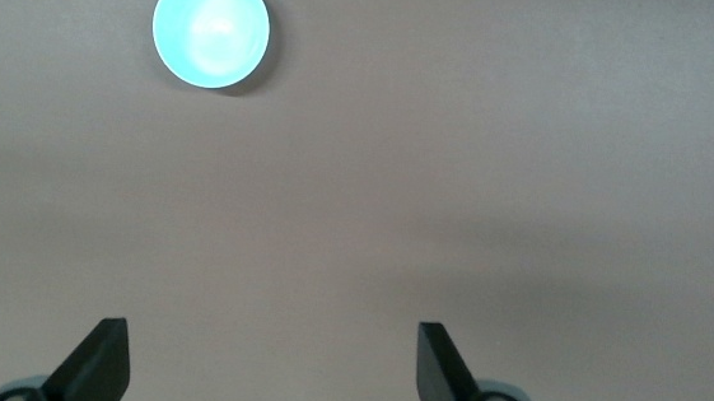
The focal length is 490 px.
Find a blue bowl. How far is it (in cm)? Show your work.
Pixel: (211, 21)
Endpoints: (153, 28), (269, 28)
Span in pixels = 269 - 153 = 116 px
Actual span ≈ 12.0 cm
Distance = focal length * actual span / span in pixels = 490 * 12.0 / 116 = 50.7 cm
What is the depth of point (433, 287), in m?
0.569
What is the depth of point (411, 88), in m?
0.542
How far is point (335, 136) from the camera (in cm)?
55.2
